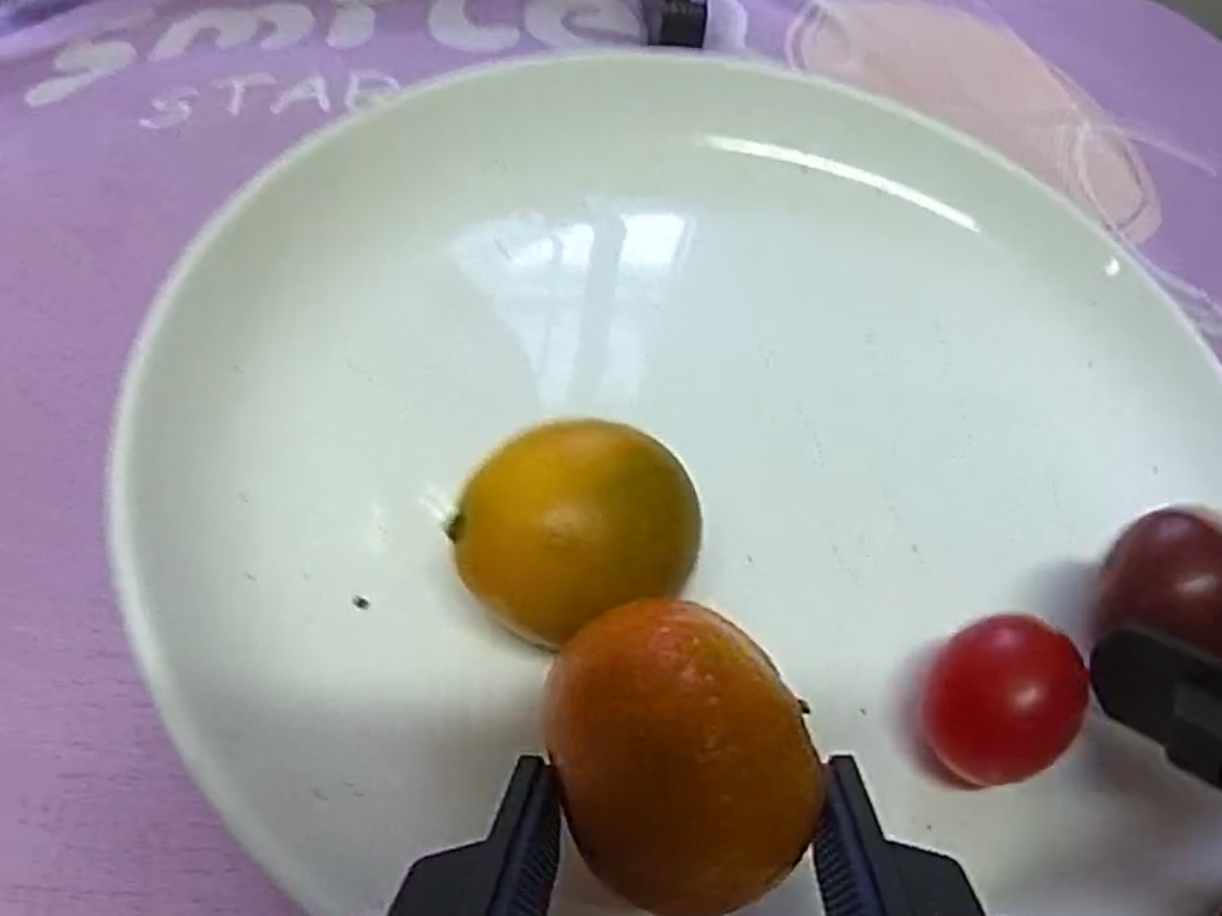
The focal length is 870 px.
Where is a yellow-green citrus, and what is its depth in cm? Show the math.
Position in the image: (577, 524)
Opposite edges: (459, 576), (686, 474)
Size in the image = sqrt((686 - 459)^2 + (576 - 474)^2) = 249 px
True size: about 4.0 cm
Depth = focal length * true size / size in the image = 870 * 4.0 / 249 = 14.0 cm
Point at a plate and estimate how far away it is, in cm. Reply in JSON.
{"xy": [837, 278], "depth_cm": 22.1}
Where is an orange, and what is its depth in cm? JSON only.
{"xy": [685, 757], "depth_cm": 9.7}
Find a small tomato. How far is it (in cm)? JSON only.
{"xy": [1007, 701], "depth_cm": 13.8}
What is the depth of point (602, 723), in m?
0.100
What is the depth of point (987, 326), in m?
0.224
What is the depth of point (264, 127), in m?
0.214
